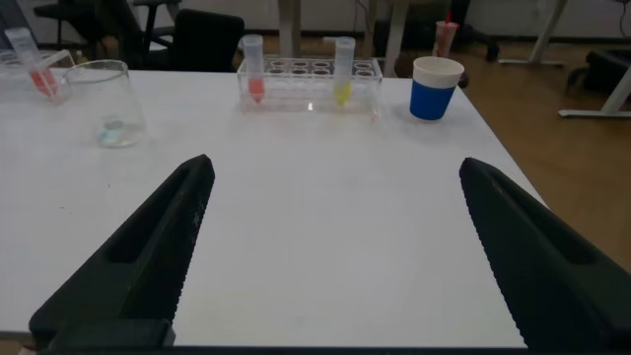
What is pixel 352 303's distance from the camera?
0.303 meters

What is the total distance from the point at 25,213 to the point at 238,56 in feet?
8.780

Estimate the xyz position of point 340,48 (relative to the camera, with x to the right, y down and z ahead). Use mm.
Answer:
(43, -207, 501)

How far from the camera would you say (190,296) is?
0.999 ft

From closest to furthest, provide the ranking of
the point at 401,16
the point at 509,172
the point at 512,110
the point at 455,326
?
the point at 455,326 → the point at 509,172 → the point at 401,16 → the point at 512,110

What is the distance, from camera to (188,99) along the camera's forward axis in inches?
23.71

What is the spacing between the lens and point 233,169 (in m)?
0.450

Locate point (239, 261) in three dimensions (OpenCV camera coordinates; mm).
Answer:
(-78, 85, 336)

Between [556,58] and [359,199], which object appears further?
[556,58]

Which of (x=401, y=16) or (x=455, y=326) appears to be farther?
(x=401, y=16)

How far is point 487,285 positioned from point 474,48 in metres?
3.271

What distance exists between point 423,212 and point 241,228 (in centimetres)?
22.1

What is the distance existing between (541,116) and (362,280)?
7.532 ft

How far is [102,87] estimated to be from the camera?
0.418 meters

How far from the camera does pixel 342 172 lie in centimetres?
44.9

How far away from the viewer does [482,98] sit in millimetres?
2225

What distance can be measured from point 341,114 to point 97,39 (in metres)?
3.090

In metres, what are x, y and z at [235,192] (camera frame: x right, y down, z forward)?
(-0.100, 0.015, 0.414)

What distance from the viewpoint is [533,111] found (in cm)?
208.8

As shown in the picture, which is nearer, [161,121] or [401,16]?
[161,121]

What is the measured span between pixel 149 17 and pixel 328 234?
162.1 centimetres

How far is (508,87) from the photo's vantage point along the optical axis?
2365 millimetres

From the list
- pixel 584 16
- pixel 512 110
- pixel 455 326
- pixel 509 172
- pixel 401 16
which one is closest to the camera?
pixel 455 326
